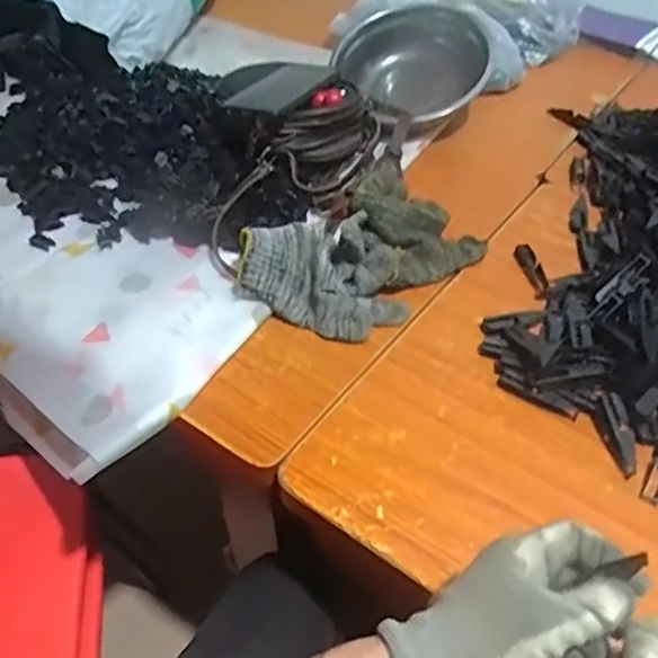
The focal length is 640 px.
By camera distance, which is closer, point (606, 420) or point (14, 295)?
point (606, 420)

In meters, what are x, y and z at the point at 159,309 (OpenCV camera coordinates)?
(-0.156, -0.018, 0.593)

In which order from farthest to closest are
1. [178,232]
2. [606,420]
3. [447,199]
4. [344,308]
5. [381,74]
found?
[381,74] → [447,199] → [178,232] → [344,308] → [606,420]

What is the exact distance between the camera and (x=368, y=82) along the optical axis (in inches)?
34.29

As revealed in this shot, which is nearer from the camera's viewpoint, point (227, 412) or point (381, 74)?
point (227, 412)

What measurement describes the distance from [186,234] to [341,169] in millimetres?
196

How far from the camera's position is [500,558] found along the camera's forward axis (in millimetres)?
357

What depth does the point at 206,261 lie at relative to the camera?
2.105 ft

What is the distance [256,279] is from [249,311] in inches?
1.19

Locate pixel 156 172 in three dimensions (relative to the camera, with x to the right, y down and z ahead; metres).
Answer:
(-0.199, -0.180, 0.741)

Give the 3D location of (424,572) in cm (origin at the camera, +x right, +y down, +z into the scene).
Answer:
(6.4, 16.4, 43.4)

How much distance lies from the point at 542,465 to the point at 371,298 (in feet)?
0.706

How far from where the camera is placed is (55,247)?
2.191 feet

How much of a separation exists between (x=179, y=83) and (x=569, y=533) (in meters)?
0.738

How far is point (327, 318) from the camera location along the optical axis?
0.575 metres

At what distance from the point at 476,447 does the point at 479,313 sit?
0.149 meters

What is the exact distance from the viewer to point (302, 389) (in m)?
0.543

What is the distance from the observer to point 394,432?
1.658 ft

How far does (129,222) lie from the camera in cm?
69.8

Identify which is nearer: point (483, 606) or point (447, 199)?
point (483, 606)

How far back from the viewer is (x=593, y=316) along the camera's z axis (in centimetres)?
56.8

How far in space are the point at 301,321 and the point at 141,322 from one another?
0.471ft

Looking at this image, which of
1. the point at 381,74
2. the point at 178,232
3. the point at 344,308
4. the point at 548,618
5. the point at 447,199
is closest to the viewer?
the point at 548,618
